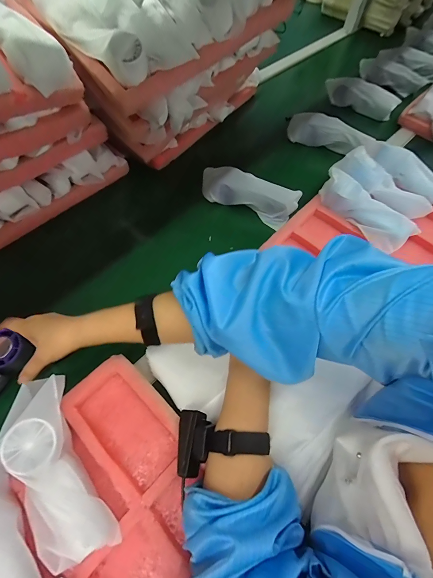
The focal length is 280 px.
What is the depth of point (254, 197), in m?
0.550
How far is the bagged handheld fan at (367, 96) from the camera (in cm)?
78.3
